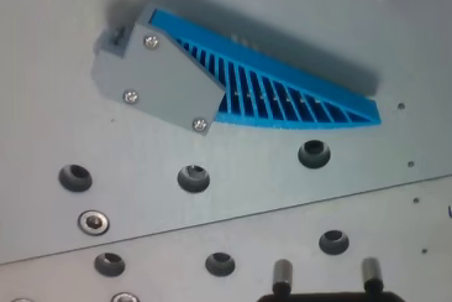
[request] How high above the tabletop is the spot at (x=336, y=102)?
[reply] 1.3 inches
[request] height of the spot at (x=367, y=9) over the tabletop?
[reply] 0.0 inches
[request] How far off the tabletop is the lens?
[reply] 14.8 inches
